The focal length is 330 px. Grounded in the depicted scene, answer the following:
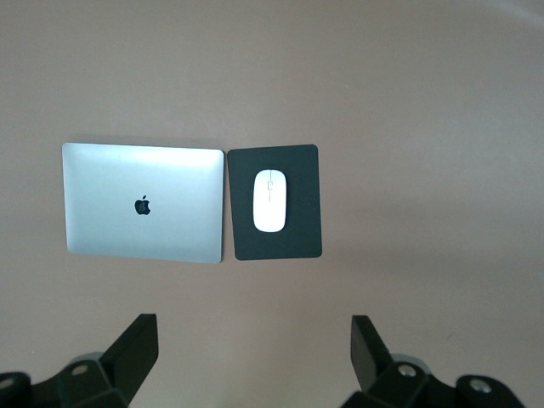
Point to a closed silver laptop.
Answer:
[141,204]

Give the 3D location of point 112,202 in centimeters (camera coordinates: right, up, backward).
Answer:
(-30.5, 0.9, -61.6)

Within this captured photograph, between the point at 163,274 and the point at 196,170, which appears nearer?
the point at 196,170

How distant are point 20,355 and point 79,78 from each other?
57.8 cm

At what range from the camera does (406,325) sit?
2.066ft

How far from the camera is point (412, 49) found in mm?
558

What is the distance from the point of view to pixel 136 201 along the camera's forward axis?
613mm

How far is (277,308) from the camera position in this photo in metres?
0.639

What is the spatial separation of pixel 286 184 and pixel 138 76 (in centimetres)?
33.1

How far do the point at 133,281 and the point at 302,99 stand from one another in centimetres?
47.3

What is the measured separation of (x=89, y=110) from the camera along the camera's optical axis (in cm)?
60.1

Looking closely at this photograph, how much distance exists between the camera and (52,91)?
23.63 inches

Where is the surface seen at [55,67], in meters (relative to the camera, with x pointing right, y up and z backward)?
(-0.398, 0.255, -0.593)

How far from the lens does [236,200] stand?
610 mm

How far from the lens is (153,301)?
65.0 centimetres

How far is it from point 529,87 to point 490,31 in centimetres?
11.6

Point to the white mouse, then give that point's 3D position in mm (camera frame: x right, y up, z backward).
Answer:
(270, 201), at (-7, 12, -584)

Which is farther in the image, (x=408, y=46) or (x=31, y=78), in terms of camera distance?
(x=31, y=78)
